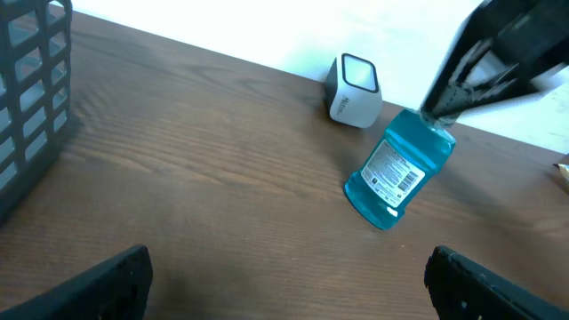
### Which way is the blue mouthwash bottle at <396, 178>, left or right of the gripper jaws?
right

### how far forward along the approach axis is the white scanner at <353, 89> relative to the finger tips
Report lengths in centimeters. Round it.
41

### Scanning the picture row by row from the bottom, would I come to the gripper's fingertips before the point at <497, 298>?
no

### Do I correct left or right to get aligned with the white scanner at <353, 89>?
right

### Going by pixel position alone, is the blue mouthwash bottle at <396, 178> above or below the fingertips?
above

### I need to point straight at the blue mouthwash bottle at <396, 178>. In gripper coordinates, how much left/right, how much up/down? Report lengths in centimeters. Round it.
12 to the right, then 8 down

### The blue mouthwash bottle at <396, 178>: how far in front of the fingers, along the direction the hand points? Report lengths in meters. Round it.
0.20

